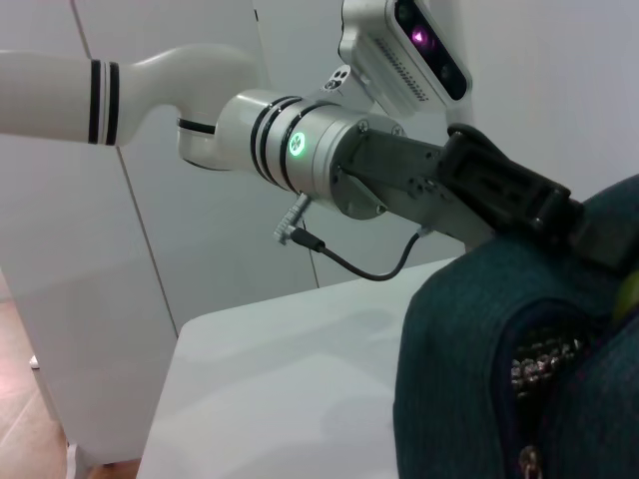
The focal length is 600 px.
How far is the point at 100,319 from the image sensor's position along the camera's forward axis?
1.641 metres

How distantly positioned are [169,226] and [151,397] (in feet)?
1.723

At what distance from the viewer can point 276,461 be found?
446 millimetres

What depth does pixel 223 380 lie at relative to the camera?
0.580 m

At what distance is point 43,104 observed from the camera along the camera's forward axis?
45.5 centimetres

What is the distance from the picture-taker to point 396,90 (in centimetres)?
40.2

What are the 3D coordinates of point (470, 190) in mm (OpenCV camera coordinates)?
(60, -21, 253)

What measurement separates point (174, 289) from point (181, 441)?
1.153m

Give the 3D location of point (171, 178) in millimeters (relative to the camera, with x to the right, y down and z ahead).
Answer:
(-387, -158, 1512)

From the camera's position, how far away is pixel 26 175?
151.2 centimetres

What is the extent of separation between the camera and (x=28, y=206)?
5.033 ft

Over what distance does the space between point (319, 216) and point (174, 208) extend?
1.229 feet

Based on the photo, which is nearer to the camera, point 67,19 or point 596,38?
point 596,38

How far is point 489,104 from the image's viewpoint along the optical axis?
114.8 cm

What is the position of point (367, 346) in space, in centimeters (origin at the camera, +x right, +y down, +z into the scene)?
(4.1, 10.3, 59.1)

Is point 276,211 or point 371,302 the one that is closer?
point 371,302

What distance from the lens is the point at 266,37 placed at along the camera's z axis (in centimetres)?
134.1

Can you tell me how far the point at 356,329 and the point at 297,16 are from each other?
0.902m

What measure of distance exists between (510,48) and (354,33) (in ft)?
2.363

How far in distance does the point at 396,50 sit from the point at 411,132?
1.000 metres

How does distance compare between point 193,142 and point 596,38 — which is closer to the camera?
point 193,142

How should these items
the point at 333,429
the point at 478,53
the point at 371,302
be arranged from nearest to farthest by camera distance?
1. the point at 333,429
2. the point at 371,302
3. the point at 478,53

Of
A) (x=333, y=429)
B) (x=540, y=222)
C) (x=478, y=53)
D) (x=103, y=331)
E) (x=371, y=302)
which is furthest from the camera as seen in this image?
(x=103, y=331)
